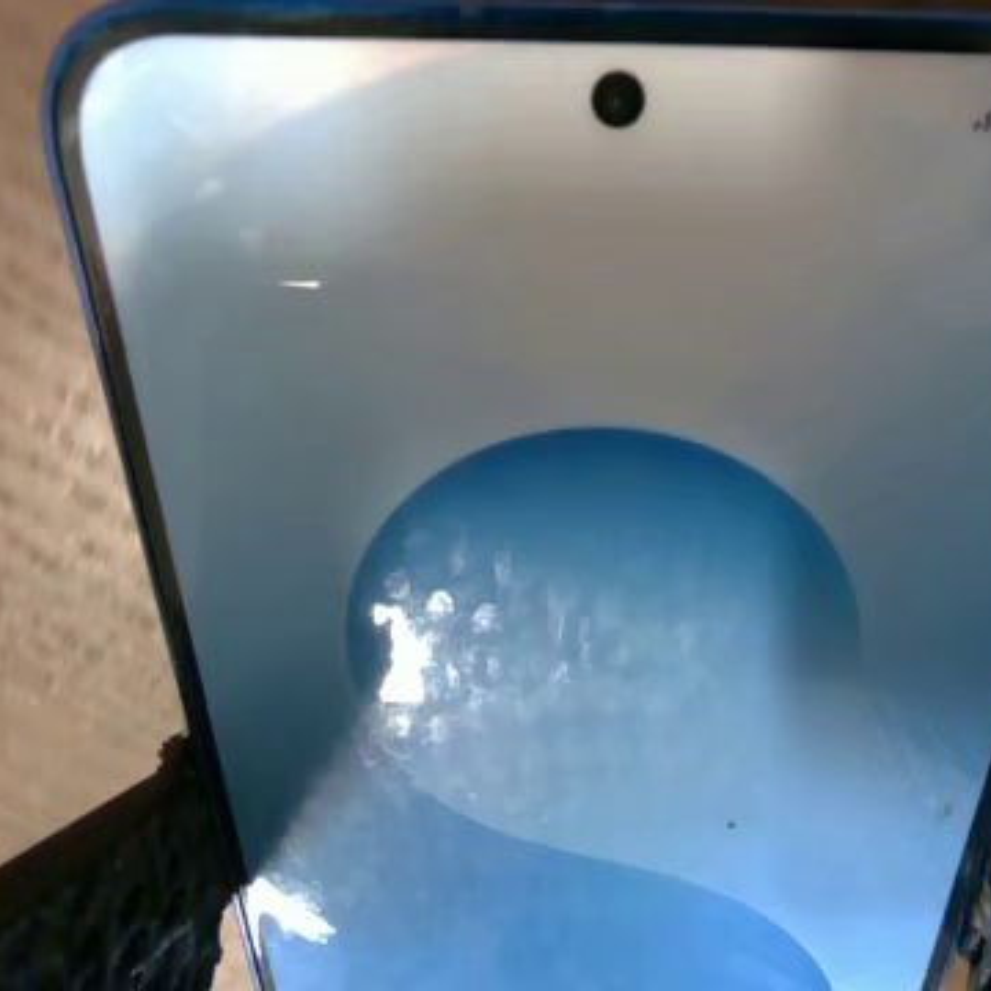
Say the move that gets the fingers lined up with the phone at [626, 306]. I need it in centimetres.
0.3 right; 5.5 up

